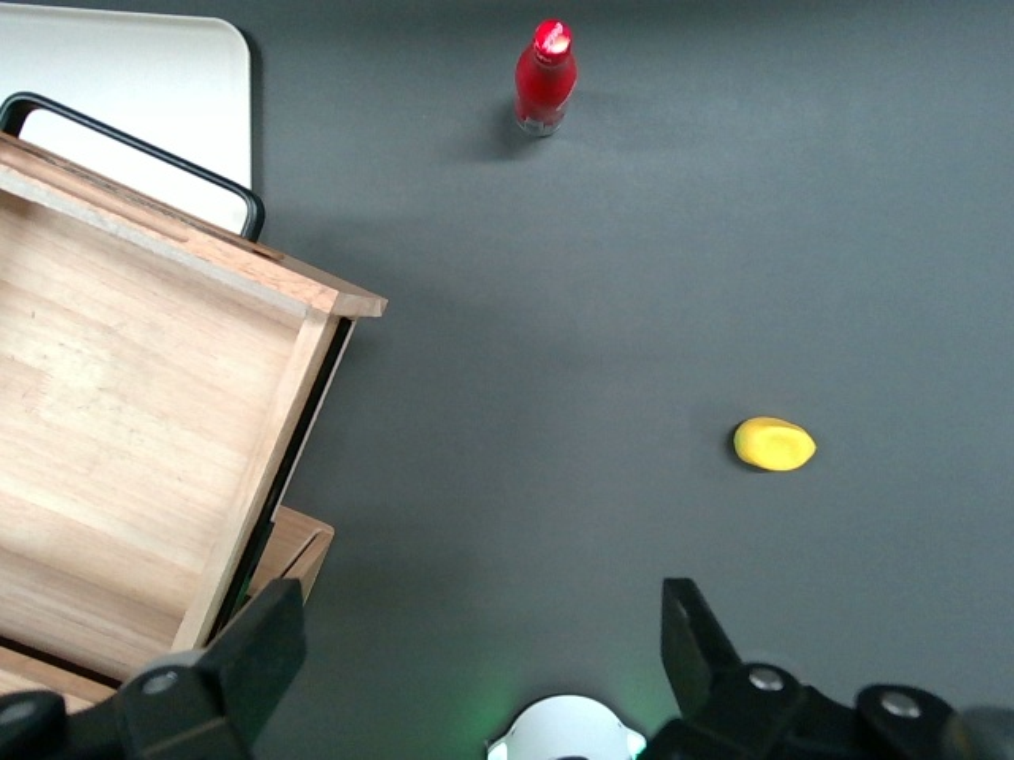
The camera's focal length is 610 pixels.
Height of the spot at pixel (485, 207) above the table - 0.0 cm
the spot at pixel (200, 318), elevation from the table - 20.2 cm
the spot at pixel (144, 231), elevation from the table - 29.9 cm
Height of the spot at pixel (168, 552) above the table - 20.6 cm
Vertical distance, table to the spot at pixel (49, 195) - 29.8 cm
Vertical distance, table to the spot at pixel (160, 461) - 20.4 cm
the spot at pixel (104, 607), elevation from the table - 22.1 cm
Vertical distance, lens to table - 65.8 cm
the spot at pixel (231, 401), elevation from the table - 20.2 cm
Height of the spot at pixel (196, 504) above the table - 20.4 cm
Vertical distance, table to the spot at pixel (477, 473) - 0.0 cm
